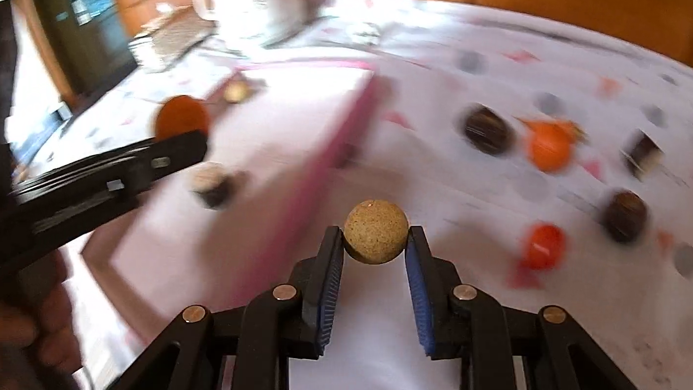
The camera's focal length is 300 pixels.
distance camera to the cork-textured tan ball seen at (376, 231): 4.3 in
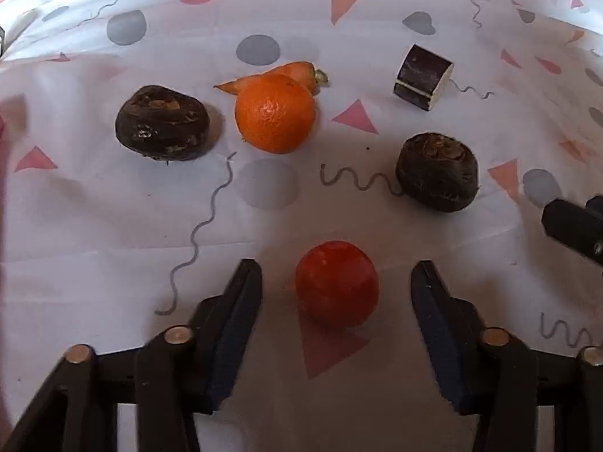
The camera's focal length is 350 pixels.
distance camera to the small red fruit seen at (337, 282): 4.4 in
